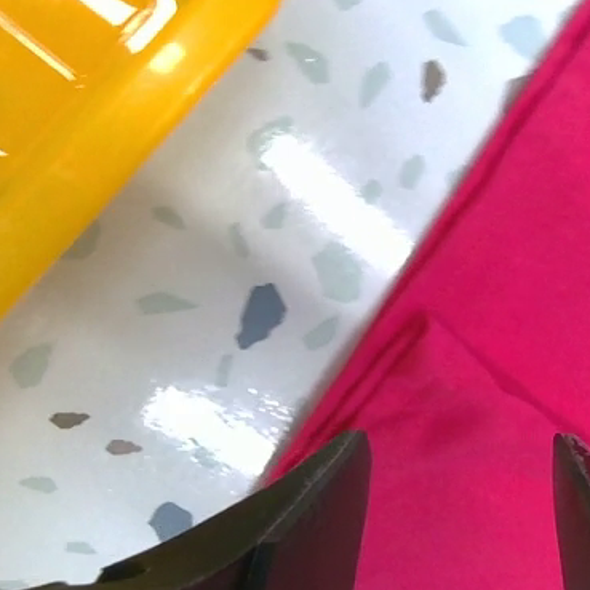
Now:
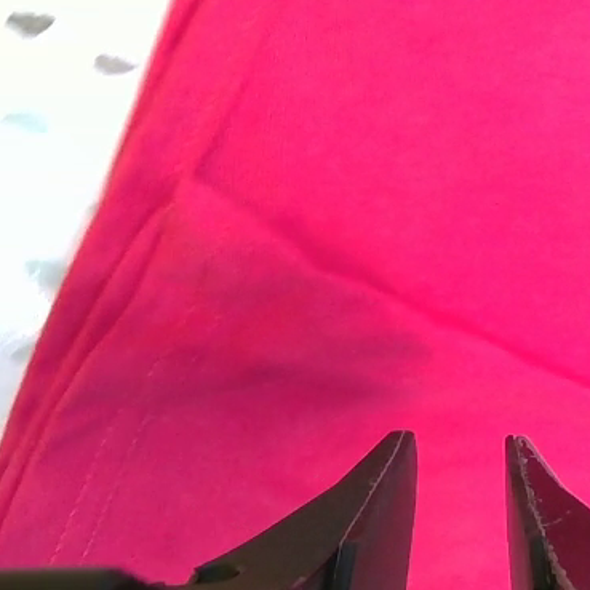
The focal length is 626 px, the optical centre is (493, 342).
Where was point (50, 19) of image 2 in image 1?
[85, 417]
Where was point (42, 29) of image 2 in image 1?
[76, 423]
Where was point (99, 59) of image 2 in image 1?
[113, 443]
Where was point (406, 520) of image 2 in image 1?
on the gripper
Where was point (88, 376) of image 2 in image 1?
out of view
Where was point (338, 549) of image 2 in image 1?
on the gripper
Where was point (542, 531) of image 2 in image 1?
on the gripper
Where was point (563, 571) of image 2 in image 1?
on the gripper
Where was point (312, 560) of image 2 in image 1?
on the gripper
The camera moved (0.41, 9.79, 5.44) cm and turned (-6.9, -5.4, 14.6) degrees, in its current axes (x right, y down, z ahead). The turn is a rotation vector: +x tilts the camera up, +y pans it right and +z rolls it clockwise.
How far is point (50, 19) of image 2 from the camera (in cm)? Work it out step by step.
In image 1: (85, 417)
Lens distortion: too large to triangulate
Estimated depth ≈ 13.7 cm
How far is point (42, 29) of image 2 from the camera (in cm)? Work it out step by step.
In image 1: (76, 423)
Lens distortion: too large to triangulate
Estimated depth ≈ 13.7 cm
